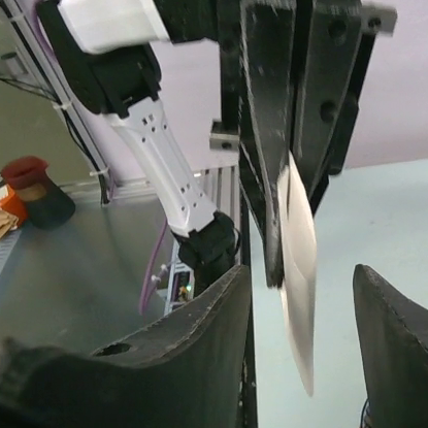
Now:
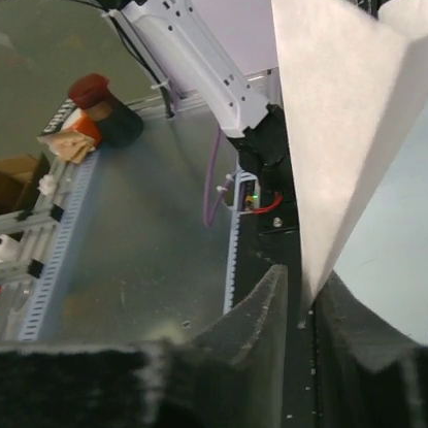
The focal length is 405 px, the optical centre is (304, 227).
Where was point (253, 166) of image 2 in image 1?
[190, 261]
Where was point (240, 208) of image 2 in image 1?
[174, 298]
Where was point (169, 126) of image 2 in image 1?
[103, 212]
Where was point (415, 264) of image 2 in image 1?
[336, 356]
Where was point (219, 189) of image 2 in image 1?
[153, 278]
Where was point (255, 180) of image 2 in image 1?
[190, 272]
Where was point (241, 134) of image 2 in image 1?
[186, 234]
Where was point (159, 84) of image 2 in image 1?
[98, 171]
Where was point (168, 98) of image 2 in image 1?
[105, 185]
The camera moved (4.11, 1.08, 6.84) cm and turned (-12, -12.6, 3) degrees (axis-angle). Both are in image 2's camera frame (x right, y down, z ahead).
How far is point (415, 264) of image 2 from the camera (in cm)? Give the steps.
Match in image 1: (336, 356)
Lens distortion: small
Without the rotation = (336, 356) rotated by (12, 12.6, -3) degrees = (430, 266)
Disparity in x = 430 − 415 = 15 px
Pixels from centre = 430 − 304 = 126 px
Depth = (focal length × move right − pixels from centre × move ahead) / disparity = (405 × 4.11 − 126 × 6.84) / 15 = (1664.55 − 861.84) / 15 = 802.71 / 15 = 53.5 cm
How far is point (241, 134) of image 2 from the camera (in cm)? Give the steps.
Match in image 1: (186, 234)
Lens distortion: small
Without the rotation = (186, 234) rotated by (12, 12.6, -3) degrees = (276, 153)
Disparity in x = 276 − 241 = 35 px
Pixels from centre = 276 − 304 = -28 px
Depth = (focal length × move right − pixels from centre × move ahead) / disparity = (405 × 4.11 − (-28) × 6.84) / 35 = (1664.55 − (-191.52)) / 35 = 1856.07 / 35 = 53.0 cm
